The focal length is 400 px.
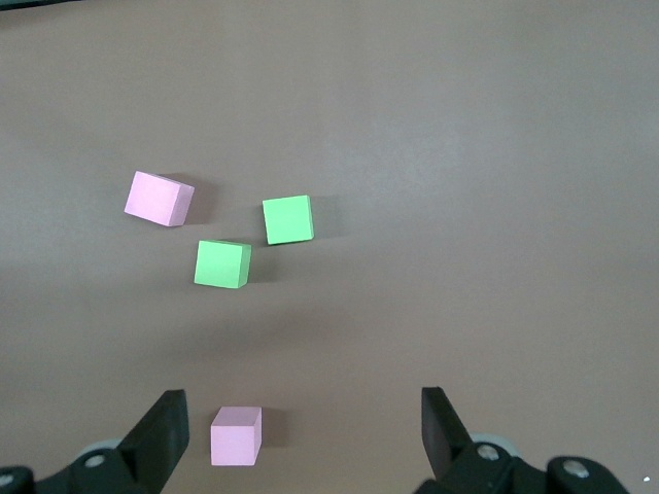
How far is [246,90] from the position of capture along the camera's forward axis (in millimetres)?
578

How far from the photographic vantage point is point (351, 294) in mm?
604

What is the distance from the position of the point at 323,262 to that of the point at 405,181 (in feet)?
0.559

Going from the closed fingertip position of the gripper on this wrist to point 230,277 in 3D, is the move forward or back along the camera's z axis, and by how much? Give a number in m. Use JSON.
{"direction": "forward", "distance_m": 0.375}

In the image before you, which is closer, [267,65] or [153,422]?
[153,422]

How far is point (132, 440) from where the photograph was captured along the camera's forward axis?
114 millimetres

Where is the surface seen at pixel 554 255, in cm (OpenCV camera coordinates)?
(33.4, 1.1, 59.4)

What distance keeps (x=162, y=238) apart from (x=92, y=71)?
0.862 feet

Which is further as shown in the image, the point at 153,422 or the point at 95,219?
the point at 95,219

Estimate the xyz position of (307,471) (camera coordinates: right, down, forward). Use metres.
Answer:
(-0.039, 0.355, 0.630)

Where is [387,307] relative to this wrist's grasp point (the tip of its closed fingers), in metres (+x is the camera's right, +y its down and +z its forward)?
(0.095, 0.029, 0.441)

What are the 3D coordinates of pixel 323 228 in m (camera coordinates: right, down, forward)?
(-0.012, -0.029, 0.595)

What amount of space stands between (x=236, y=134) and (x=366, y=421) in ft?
1.578

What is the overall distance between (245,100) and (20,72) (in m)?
0.333

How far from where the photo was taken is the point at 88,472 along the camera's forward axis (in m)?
0.098

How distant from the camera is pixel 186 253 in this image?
1.972 ft

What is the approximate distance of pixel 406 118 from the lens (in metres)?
0.580

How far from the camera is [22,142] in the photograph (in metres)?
0.587

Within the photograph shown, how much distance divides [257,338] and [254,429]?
0.130 m

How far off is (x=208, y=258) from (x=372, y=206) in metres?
0.245

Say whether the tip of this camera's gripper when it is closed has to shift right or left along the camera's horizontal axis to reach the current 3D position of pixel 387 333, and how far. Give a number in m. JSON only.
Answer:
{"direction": "right", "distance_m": 0.096}

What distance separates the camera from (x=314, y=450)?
626 millimetres

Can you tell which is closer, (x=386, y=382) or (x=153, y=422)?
(x=153, y=422)

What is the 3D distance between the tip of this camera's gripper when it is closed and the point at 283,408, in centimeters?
49.9

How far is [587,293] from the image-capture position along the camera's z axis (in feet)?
1.964
